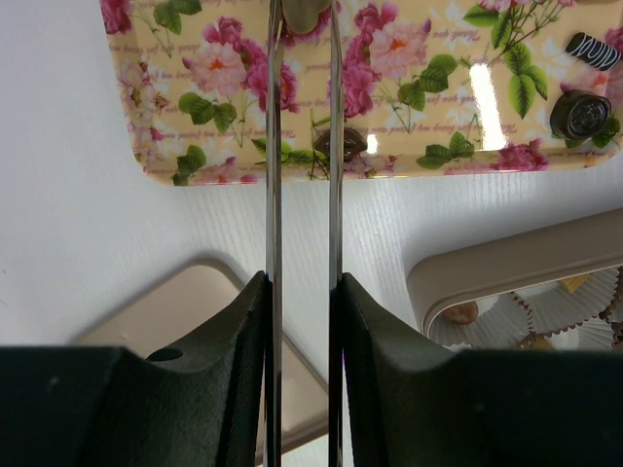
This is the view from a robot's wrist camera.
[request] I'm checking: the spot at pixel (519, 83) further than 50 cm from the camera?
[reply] no
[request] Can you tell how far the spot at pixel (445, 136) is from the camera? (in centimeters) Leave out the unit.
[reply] 23.5
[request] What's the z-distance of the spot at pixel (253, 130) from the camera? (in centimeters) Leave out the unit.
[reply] 24.3
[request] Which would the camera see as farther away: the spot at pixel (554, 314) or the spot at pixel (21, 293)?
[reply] spot at pixel (21, 293)
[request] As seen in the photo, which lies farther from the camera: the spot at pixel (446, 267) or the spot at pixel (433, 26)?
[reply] spot at pixel (446, 267)
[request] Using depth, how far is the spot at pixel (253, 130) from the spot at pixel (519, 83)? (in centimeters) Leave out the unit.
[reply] 16.1
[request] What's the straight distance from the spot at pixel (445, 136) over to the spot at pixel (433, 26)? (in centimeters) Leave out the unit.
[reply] 6.2
